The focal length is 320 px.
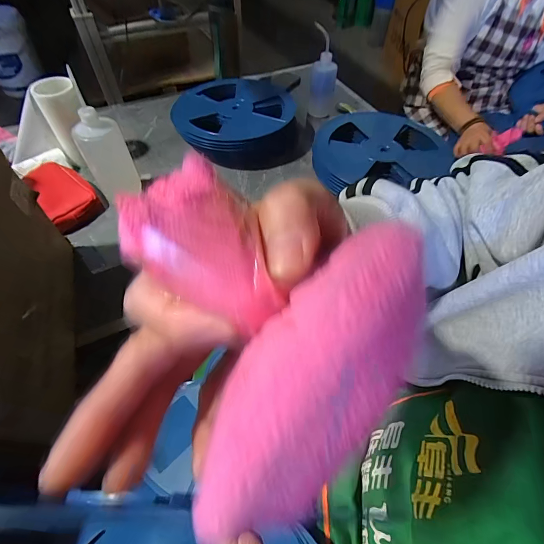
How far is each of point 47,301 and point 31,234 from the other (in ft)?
0.368

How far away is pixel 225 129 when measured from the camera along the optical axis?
791 millimetres

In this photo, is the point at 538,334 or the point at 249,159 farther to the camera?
the point at 249,159

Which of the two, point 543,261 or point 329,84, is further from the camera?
point 329,84

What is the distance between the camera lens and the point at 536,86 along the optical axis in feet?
3.564

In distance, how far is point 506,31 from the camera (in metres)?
0.972

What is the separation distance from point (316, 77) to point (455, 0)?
22.22 inches

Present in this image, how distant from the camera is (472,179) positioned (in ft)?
0.911

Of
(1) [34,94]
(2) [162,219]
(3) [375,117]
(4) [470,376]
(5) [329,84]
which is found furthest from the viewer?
(5) [329,84]

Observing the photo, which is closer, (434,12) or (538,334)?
(538,334)

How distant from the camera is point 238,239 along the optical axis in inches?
3.85

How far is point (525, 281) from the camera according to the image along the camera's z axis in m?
0.215

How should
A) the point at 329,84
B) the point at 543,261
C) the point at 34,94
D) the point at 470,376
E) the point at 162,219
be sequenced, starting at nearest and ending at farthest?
the point at 162,219, the point at 543,261, the point at 470,376, the point at 34,94, the point at 329,84

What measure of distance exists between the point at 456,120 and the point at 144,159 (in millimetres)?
1068

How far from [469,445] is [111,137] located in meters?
0.746

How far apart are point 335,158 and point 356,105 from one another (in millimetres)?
448

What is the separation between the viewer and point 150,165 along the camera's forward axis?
2.739ft

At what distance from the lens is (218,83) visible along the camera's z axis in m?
0.915

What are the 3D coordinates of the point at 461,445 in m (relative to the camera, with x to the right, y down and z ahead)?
(0.129, 0.118, 0.217)

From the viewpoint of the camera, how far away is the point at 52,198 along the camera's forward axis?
2.426ft

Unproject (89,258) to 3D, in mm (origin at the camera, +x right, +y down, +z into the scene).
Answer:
(-397, -30, 693)

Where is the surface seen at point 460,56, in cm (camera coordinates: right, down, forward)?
(60.0, -68.6, 101.0)

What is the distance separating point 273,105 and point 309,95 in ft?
0.733
